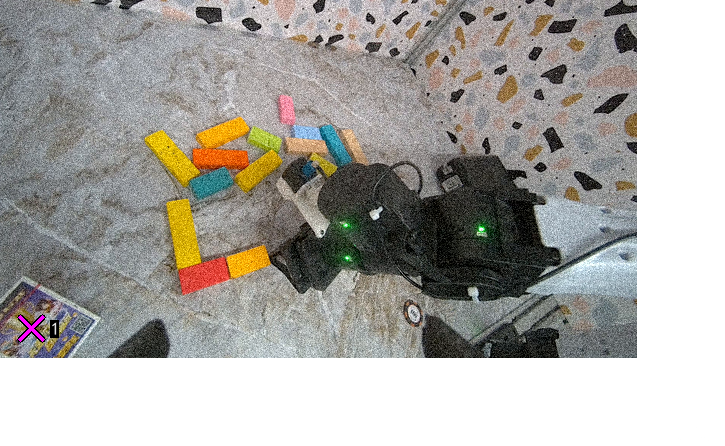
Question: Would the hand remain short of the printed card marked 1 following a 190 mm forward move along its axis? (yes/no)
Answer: no

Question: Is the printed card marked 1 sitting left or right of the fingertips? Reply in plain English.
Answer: With the gripper as reference, the printed card marked 1 sits to the left.

